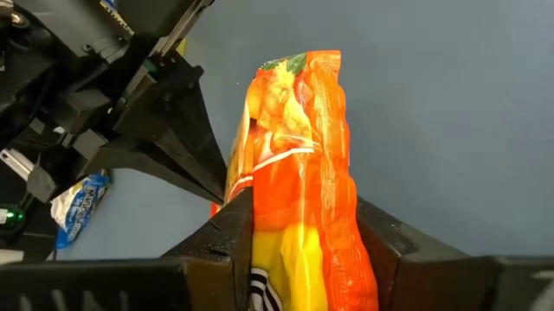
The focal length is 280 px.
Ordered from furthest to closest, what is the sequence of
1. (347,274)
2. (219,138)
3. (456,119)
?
1. (219,138)
2. (456,119)
3. (347,274)

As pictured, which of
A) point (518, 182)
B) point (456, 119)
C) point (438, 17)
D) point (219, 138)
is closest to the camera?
point (518, 182)

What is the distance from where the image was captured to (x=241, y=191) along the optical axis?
10.3 centimetres

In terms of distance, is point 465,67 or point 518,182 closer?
point 518,182

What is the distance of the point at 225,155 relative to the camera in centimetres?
23.4

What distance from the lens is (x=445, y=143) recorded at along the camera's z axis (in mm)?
127

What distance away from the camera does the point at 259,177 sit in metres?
0.087

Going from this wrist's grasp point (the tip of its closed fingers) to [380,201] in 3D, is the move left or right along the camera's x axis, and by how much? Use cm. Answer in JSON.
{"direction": "right", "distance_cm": 4.0}

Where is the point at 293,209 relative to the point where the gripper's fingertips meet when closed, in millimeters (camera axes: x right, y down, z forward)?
(-5, -4, -32)

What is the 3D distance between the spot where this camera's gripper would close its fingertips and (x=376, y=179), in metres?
0.052

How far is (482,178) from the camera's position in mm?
113

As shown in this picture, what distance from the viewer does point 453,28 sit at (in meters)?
0.142

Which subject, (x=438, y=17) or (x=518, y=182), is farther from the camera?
(x=438, y=17)

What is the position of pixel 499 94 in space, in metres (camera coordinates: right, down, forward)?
(0.095, -0.026, 0.119)

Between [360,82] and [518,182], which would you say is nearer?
[518,182]

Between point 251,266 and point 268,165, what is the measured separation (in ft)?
0.098

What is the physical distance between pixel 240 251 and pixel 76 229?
1.366ft

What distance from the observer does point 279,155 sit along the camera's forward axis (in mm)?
87

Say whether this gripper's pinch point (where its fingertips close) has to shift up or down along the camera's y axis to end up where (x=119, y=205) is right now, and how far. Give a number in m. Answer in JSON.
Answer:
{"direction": "down", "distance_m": 0.039}

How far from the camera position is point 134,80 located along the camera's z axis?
14.2 centimetres

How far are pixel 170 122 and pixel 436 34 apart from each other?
0.486 ft

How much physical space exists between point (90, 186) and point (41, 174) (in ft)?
0.685

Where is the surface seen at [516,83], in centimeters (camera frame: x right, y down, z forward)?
(10.0, -3.1, 11.7)

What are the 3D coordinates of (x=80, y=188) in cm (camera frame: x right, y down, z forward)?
(-24.2, 4.0, 35.1)

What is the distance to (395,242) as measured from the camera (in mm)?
65

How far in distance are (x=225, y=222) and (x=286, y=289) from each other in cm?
2.3

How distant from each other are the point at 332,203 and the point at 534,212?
8.0 centimetres
